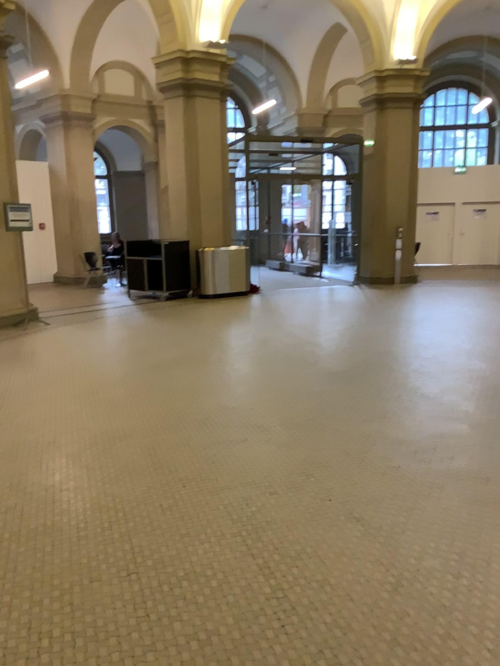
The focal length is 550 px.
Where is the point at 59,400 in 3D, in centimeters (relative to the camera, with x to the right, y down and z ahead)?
(-162, 59, 467)

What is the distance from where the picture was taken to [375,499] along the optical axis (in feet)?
9.75

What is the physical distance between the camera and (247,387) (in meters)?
4.97

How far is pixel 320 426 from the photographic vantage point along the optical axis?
4.05 m

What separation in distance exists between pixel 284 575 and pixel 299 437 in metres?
1.55

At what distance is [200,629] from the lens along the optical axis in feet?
6.72

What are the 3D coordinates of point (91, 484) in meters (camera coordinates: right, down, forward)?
(-0.93, 0.89, 3.19)

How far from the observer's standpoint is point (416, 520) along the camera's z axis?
2.76 m

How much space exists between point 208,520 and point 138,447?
3.55 feet

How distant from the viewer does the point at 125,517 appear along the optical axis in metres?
2.82

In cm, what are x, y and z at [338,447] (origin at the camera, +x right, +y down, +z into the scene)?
(58, 78, 367)

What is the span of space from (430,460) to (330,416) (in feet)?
3.17

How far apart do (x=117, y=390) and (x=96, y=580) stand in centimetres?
271

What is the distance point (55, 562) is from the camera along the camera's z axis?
2471 mm

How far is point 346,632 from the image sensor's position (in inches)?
80.0

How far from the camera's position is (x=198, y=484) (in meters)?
3.19

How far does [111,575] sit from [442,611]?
4.47 ft
